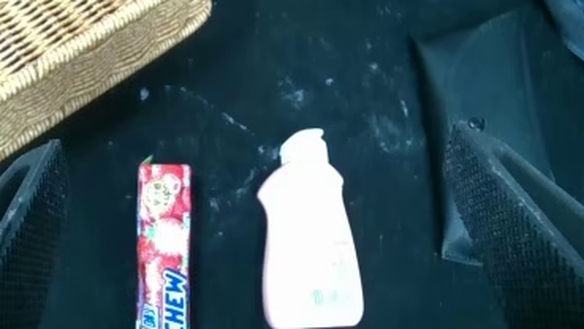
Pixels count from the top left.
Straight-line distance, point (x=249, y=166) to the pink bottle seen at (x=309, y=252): 6.9 centimeters.
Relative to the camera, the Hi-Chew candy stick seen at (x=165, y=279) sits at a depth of 26.6 centimeters.
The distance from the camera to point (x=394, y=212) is 34.0 centimeters.
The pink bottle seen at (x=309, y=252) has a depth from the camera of 28.5 centimeters.
